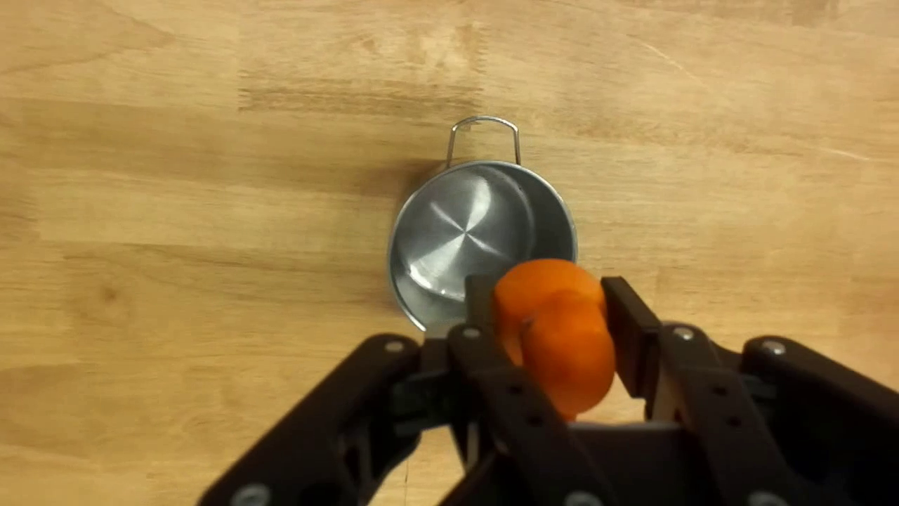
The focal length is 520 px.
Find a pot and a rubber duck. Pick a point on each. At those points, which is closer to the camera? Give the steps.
Pot: at (456, 211), depth ≈ 29.5 cm
Rubber duck: at (562, 337), depth ≈ 13.9 cm
Comparison: 13.9 < 29.5
Answer: rubber duck
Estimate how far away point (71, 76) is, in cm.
27.1
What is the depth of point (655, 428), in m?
0.10
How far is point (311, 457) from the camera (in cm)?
8.6
